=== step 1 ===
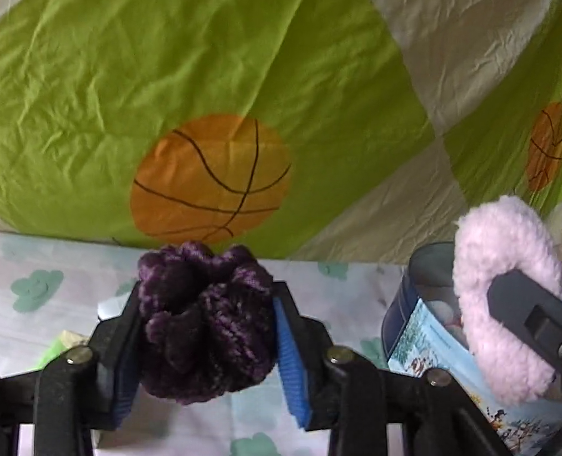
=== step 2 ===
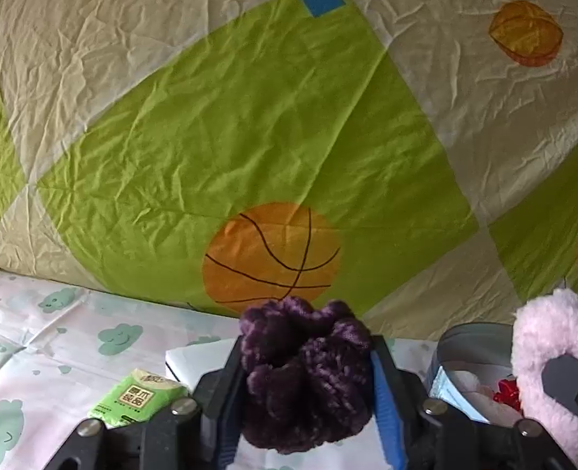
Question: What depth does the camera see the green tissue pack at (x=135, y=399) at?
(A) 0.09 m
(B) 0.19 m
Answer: (B)

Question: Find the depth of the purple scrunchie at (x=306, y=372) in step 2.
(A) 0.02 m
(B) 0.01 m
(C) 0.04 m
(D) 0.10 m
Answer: (D)

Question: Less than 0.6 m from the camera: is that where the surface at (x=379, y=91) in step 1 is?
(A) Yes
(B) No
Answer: (A)

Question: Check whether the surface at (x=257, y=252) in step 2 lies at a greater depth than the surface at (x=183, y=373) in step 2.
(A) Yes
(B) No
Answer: (A)

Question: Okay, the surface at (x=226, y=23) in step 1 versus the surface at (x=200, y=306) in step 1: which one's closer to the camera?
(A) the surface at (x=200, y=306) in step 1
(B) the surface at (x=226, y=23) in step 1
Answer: (A)

